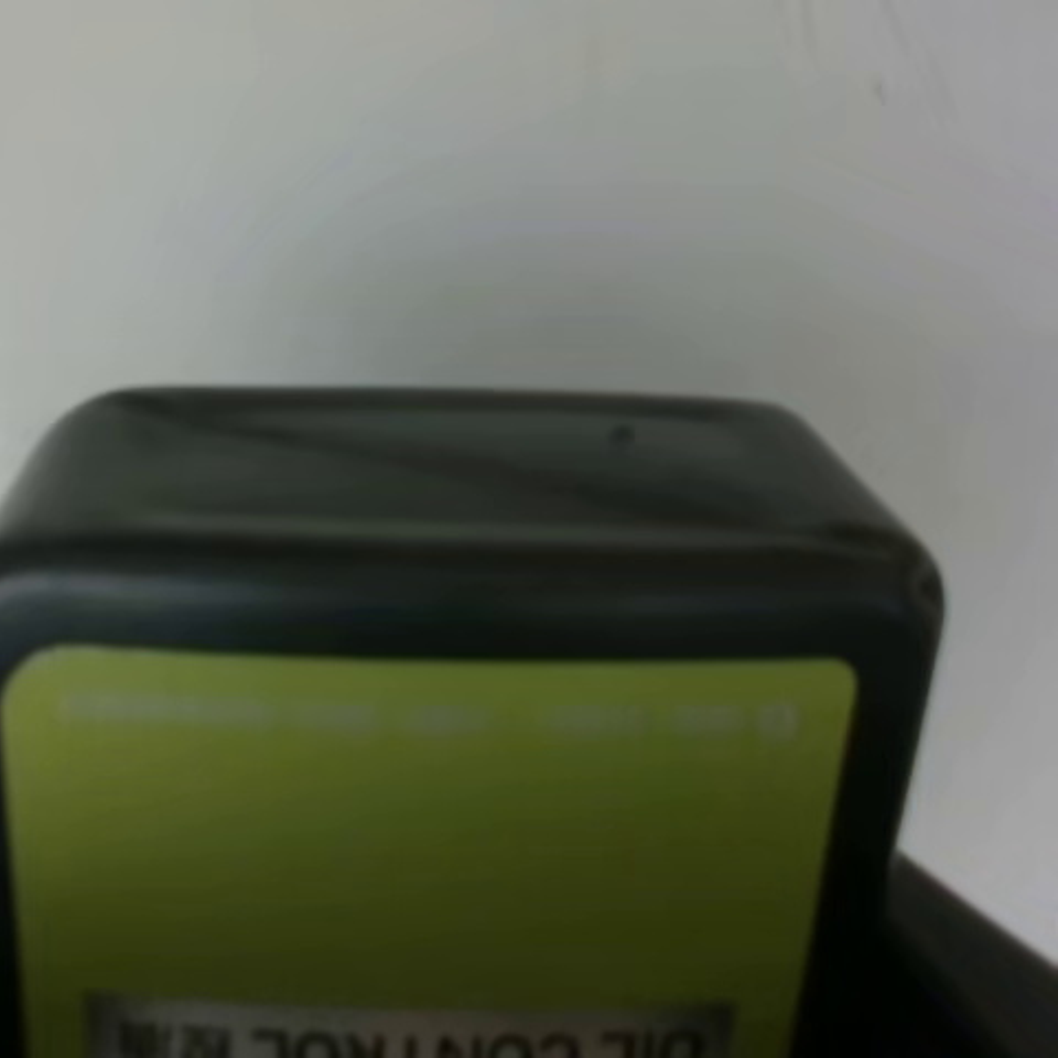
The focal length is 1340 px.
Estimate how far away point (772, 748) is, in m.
0.08
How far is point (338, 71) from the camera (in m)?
0.17
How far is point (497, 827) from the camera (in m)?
0.08
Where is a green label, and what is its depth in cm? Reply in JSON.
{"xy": [508, 838], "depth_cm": 8.2}
